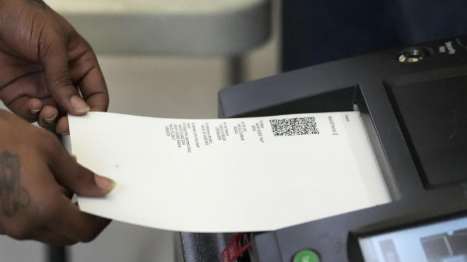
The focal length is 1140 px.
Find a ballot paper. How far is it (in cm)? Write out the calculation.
Position in the image: (227, 171)
Opposite edges: (80, 162), (380, 171)
Apparent span = √((380 - 80)² + (171 - 162)²) = 300 px
Actual span ≈ 24.0 cm
Distance = focal length · actual span / apparent span = 1140 · 24.0 / 300 = 91.2 cm
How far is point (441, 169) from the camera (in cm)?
86.8
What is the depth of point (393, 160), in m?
0.881
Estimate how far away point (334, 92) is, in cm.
95.1
